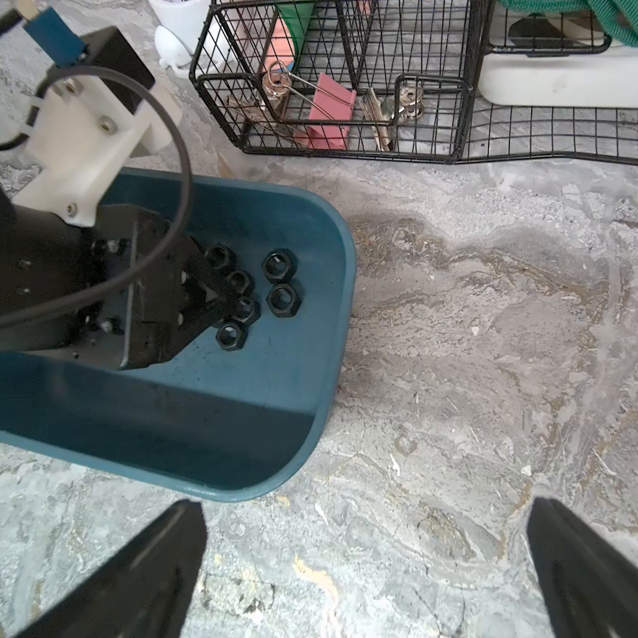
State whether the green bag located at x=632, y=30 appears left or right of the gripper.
right

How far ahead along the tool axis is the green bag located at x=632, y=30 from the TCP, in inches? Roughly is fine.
around 7 in

